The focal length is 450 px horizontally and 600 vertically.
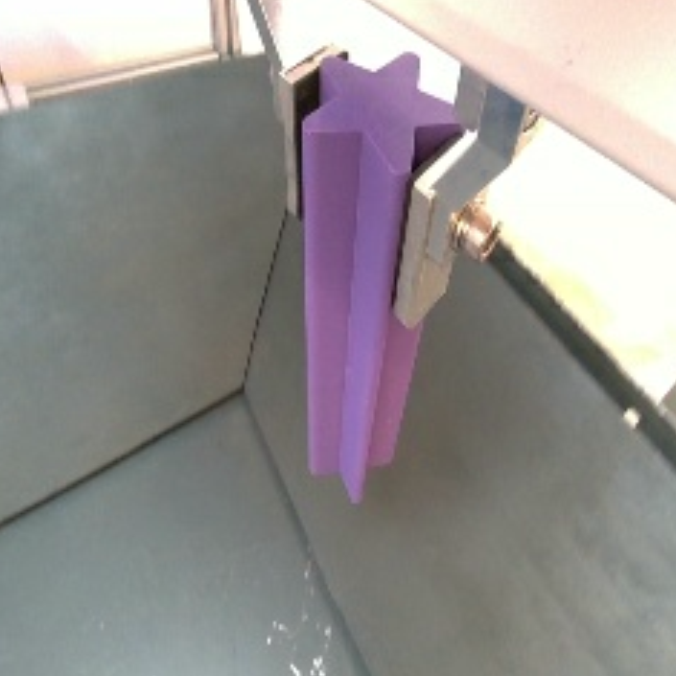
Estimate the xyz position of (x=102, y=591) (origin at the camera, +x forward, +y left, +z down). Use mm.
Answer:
(314, 166, 134)

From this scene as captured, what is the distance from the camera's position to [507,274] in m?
0.301

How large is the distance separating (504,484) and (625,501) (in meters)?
0.062

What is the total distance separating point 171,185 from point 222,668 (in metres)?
0.273

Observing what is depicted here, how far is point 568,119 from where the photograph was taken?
7.2cm

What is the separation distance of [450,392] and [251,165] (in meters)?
0.226

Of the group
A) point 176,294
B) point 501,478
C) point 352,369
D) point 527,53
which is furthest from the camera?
point 176,294

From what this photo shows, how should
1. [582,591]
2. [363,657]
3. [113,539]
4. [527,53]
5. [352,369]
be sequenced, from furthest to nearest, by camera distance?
1. [113,539]
2. [363,657]
3. [582,591]
4. [352,369]
5. [527,53]

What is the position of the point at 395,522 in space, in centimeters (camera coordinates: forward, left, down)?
(30.3, -3.9, 9.3)

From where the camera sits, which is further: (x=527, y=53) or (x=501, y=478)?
(x=501, y=478)

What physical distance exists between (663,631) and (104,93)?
0.432m

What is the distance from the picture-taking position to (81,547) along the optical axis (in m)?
0.327

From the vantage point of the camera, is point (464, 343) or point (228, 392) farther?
point (228, 392)

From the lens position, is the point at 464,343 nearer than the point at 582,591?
No

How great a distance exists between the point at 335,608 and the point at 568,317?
21.8cm

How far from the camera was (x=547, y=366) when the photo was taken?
26.9cm

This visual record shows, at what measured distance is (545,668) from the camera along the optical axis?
0.245 metres

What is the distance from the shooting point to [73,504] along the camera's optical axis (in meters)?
0.342

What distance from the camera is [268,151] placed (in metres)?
0.399

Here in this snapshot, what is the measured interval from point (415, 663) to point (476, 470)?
0.321ft

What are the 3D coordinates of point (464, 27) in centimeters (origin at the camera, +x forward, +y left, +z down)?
(7.8, -2.2, -4.0)

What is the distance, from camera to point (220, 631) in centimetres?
30.9

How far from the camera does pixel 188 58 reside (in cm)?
76.0
